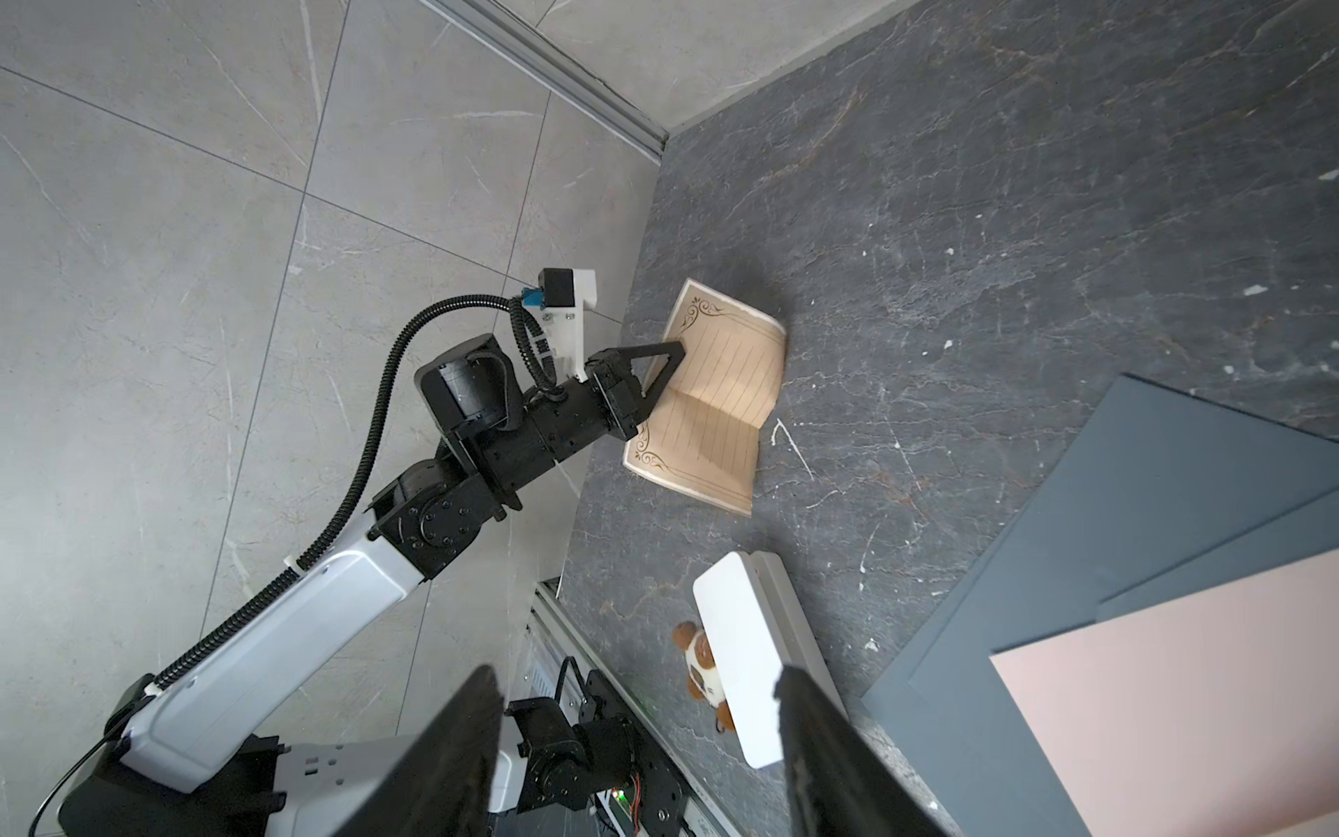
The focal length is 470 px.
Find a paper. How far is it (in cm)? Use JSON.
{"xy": [694, 446], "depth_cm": 44.4}
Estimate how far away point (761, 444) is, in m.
0.469
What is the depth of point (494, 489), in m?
0.373
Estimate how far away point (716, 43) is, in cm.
56.9
